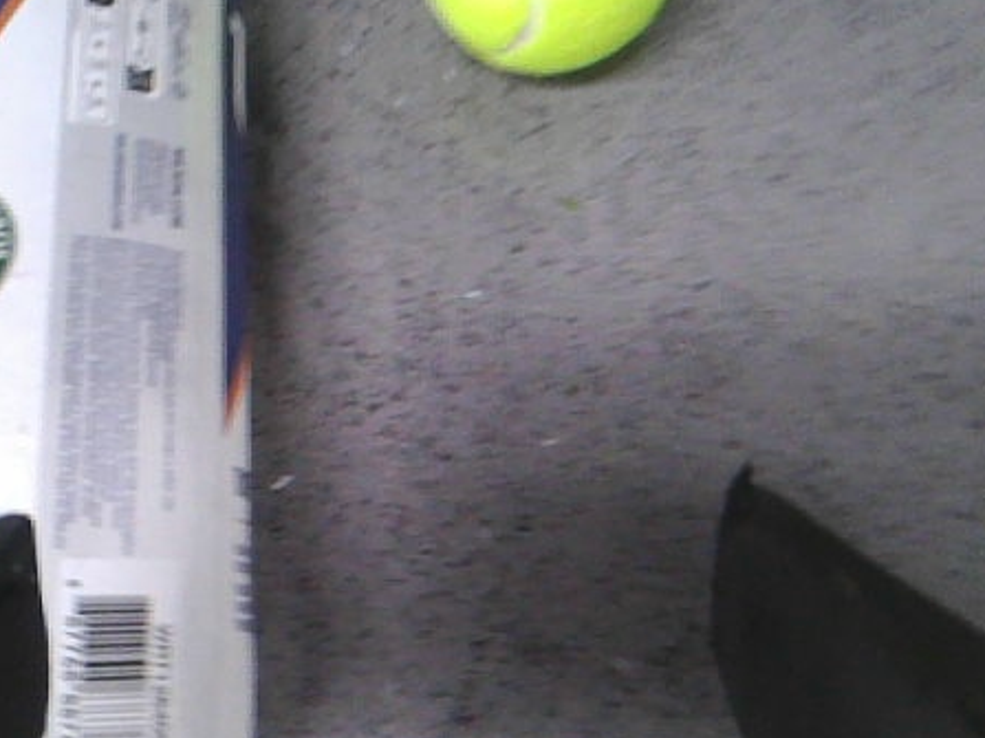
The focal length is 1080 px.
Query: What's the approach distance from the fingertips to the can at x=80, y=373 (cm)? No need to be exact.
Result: Around 10 centimeters to go.
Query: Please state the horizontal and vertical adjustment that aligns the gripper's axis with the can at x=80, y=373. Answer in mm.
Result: Go 60 millimeters to the left and 23 millimeters down.
